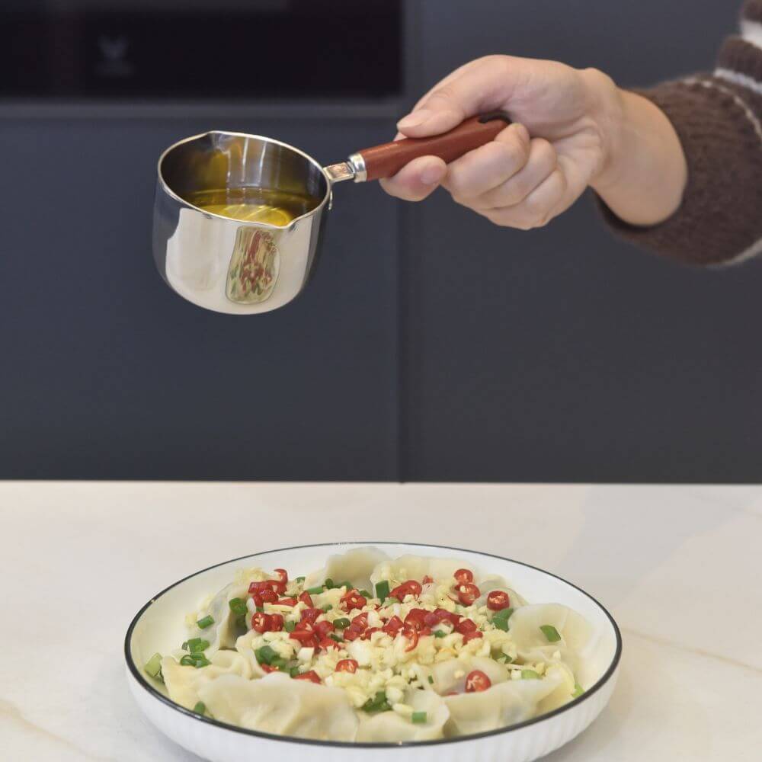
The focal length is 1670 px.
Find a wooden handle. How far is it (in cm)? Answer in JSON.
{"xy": [433, 145], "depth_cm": 82.6}
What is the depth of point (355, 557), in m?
0.78
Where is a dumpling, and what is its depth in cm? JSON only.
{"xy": [282, 707], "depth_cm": 65.4}
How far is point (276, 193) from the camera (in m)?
0.80
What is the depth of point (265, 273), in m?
0.75
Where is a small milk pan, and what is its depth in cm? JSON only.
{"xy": [257, 246], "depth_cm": 74.1}
